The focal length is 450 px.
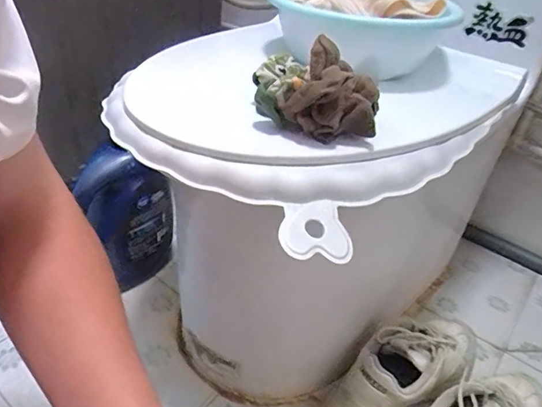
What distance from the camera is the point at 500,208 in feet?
3.30

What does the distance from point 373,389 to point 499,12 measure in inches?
21.04

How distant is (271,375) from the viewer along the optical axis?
695mm

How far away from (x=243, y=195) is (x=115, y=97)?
0.18 m

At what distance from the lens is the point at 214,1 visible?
905mm

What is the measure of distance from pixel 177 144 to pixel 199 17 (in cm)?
58.6

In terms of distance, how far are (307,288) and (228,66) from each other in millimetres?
437

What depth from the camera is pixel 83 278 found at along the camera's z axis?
324 millimetres

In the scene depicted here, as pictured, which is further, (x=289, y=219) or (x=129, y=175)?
(x=129, y=175)

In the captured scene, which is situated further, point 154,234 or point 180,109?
point 180,109

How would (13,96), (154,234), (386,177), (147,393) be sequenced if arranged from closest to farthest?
(13,96) < (147,393) < (386,177) < (154,234)

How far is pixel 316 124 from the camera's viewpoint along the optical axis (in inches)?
14.77

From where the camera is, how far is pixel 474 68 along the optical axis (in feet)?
1.87

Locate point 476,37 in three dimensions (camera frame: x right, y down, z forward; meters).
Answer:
(0.302, -0.244, 0.681)

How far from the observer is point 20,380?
62.8 cm

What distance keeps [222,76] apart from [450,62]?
0.42 meters

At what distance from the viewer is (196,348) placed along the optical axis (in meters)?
0.66

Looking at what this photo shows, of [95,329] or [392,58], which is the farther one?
[392,58]

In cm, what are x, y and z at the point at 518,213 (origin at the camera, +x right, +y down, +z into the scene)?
(52.5, 2.1, 99.0)

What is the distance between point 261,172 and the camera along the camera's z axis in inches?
14.78

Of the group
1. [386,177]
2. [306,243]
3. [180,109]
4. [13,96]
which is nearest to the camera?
[13,96]

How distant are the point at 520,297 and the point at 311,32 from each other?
0.71 metres

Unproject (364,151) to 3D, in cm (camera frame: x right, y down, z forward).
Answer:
(7.9, -4.4, 39.0)
